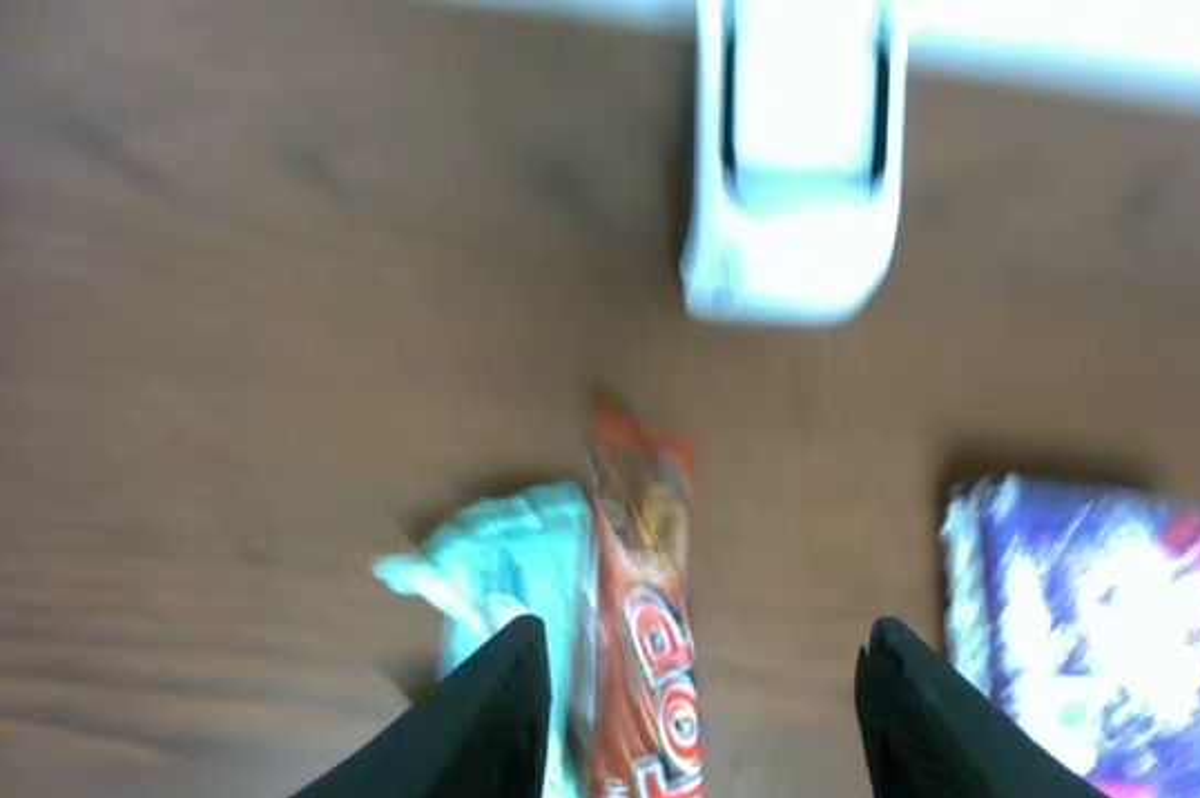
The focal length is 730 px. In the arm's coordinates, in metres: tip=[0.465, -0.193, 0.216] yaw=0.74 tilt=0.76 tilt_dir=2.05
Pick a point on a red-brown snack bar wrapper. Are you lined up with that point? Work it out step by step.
Red-brown snack bar wrapper: at (645, 758)
Going straight down, the gripper lands at: (576, 621)
Gap right in the image ≈ 0.027 m
Gap up in the image ≈ -0.048 m
Image right, in the arm's axes = (cos(yaw), sin(yaw)) = (cos(0.74), sin(0.74)) = (0.738, 0.674)
Image up, in the arm's axes = (-sin(yaw), cos(yaw)) = (-0.674, 0.738)
Move = gap right · image right + gap up · image up = 0.027 · (0.738, 0.674) + (-0.048) · (-0.674, 0.738) = (0.052, -0.017) m
Target = tip + move = (0.465, -0.193) + (0.052, -0.017) = (0.517, -0.210) m
Distance to move = √(0.052² + (-0.017)²) = 0.055 m
Lined up (within 0.02 m)? 0.055 ≥ 0.02, so no
